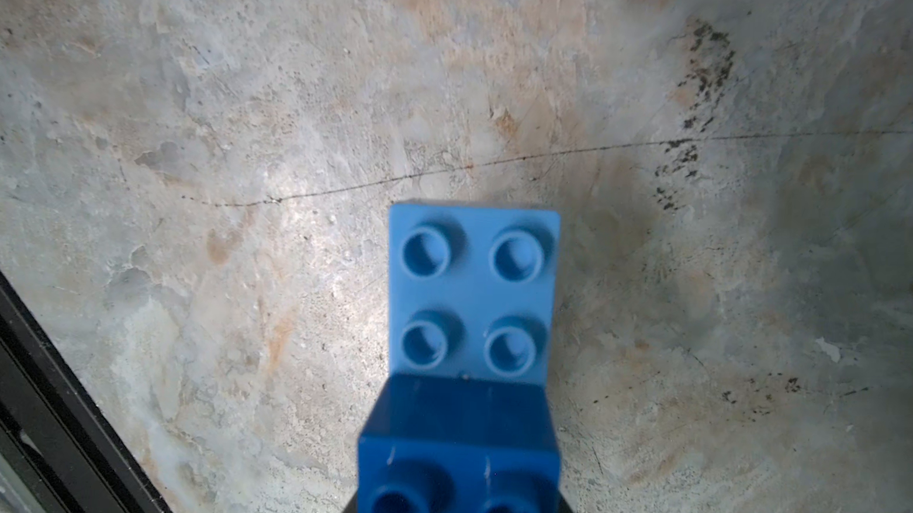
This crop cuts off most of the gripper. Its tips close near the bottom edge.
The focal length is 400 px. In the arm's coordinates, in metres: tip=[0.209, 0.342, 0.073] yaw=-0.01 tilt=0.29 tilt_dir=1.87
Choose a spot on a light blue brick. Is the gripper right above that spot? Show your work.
Light blue brick: at (473, 293)
Spot straight below the gripper: (461, 375)
Error right in the image ≈ 0.005 m
Error up in the image ≈ 0.051 m
Image right, in the arm's axes = (cos(yaw), sin(yaw)) = (cos(-0.01), sin(-0.01)) = (1.000, -0.010)
Image up, in the arm's axes = (-sin(yaw), cos(yaw)) = (0.010, 1.000)
Move = error right * image right + error up * image up = 0.005 * (1.000, -0.010) + 0.051 * (0.010, 1.000) = (0.006, 0.051) m
Goal = tip + move = (0.209, 0.342) + (0.006, 0.051) = (0.215, 0.393) m
Length of the move = sqrt(0.006^2 + 0.051^2) = 0.051 m
Lined up (within 0.02 m)? 0.051 >= 0.02, so no
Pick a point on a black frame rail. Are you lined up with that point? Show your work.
Black frame rail: at (27, 384)
Spot straight below the gripper: (461, 375)
Error right in the image ≈ -0.202 m
Error up in the image ≈ -0.014 m
Image right, in the arm's axes = (cos(yaw), sin(yaw)) = (cos(-0.01), sin(-0.01)) = (1.000, -0.010)
Image up, in the arm's axes = (-sin(yaw), cos(yaw)) = (0.010, 1.000)
Move = error right * image right + error up * image up = -0.202 * (1.000, -0.010) + (-0.014) * (0.010, 1.000) = (-0.202, -0.012) m
Goal = tip + move = (0.209, 0.342) + (-0.202, -0.012) = (0.007, 0.330) m
Length of the move = sqrt((-0.202)^2 + (-0.012)^2) = 0.202 m
Lined up (within 0.02 m)? 0.202 >= 0.02, so no
